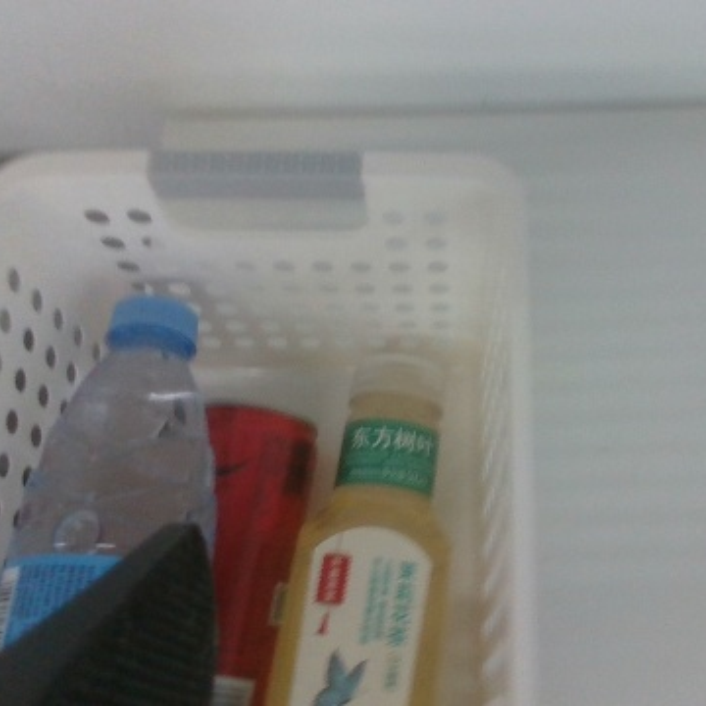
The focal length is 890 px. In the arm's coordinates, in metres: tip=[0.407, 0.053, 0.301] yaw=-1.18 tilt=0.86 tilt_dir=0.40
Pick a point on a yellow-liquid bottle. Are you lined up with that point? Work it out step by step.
Yellow-liquid bottle: at (373, 550)
Going straight down, the gripper lands: below the picture
Error right in the picture ≈ -0.041 m
Error up in the picture ≈ 0.055 m
Picture right, in the arm's axes = (cos(yaw), sin(yaw)) = (cos(-1.18), sin(-1.18)) = (0.381, -0.925)
Picture up, in the arm's axes = (-sin(yaw), cos(yaw)) = (0.925, 0.381)
Move = error right × picture right + error up × picture up = -0.041 × (0.381, -0.925) + 0.055 × (0.925, 0.381) = (0.035, 0.059) m
New position = tip + move = (0.407, 0.053) + (0.035, 0.059) = (0.442, 0.112) m
Distance to move = √(0.035² + 0.059²) = 0.069 m
Lined up (within 0.02 m)? 0.069 ≥ 0.02, so no
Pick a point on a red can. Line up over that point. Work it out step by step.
Red can: at (255, 520)
Going straight down, the gripper lands: below the picture
Error right in the picture ≈ -0.088 m
Error up in the picture ≈ 0.073 m
Picture right, in the arm's axes = (cos(yaw), sin(yaw)) = (cos(-1.18), sin(-1.18)) = (0.381, -0.925)
Picture up, in the arm's axes = (-sin(yaw), cos(yaw)) = (0.925, 0.381)
Move = error right × picture right + error up × picture up = -0.088 × (0.381, -0.925) + 0.073 × (0.925, 0.381) = (0.034, 0.109) m
New position = tip + move = (0.407, 0.053) + (0.034, 0.109) = (0.441, 0.162) m
Distance to move = √(0.034² + 0.109²) = 0.114 m
Lined up before the move (within 0.02 m)? 0.114 ≥ 0.02, so no
